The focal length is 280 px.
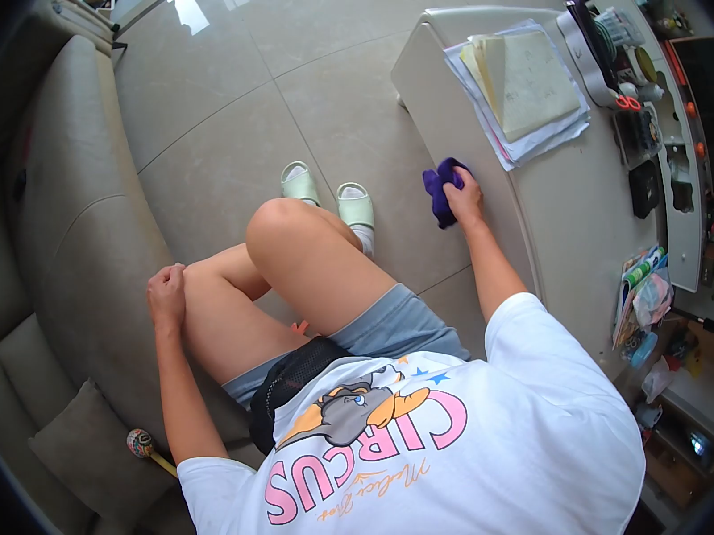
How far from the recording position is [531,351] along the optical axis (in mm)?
234

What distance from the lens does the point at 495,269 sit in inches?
14.71

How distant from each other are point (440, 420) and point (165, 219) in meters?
0.883

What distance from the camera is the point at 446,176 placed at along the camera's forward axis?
0.496 meters

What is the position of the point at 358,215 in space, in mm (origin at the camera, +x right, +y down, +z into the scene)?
(3, -137, 713)

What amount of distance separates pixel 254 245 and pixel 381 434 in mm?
270

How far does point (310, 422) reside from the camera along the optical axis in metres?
0.242

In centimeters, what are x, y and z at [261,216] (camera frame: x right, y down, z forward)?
(-12.6, -6.7, 34.3)

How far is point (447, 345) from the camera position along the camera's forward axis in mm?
402

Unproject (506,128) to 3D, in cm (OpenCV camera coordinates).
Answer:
(23.6, -22.0, 34.7)

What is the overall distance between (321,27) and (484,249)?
2.682ft

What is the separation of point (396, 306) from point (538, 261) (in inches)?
11.55

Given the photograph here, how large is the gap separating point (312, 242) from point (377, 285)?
10.7cm

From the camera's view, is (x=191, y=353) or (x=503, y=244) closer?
(x=191, y=353)

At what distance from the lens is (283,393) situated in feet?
1.099

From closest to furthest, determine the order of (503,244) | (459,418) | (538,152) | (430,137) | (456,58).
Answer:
1. (459,418)
2. (456,58)
3. (538,152)
4. (503,244)
5. (430,137)

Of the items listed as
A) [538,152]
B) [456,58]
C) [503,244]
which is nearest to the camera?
[456,58]

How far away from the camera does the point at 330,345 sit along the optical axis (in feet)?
1.300

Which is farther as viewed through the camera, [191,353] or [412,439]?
[191,353]

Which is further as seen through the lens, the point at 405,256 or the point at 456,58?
the point at 405,256

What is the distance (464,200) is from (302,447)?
0.446 m

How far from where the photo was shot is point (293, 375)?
34.9cm

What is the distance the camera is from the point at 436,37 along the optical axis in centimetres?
33.3
